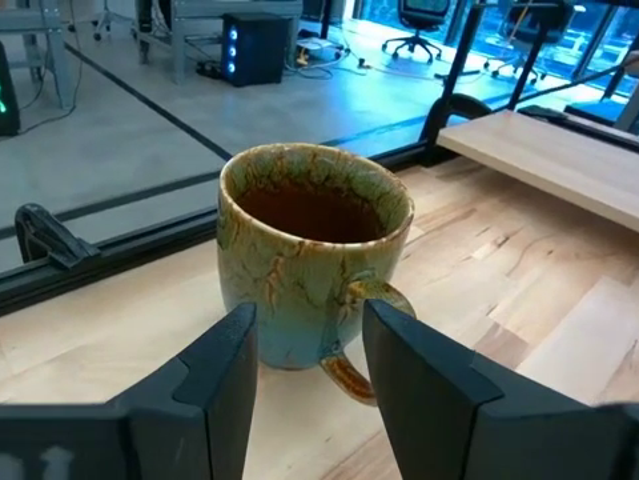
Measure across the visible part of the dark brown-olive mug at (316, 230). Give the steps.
Physical size ≈ 12.7 cm
Edge pixels: (316, 144), (316, 366)
Size in the image = 366 - 144 = 222 px
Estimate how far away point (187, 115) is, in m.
2.710
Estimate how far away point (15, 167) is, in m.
1.972
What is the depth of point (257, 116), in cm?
281.4
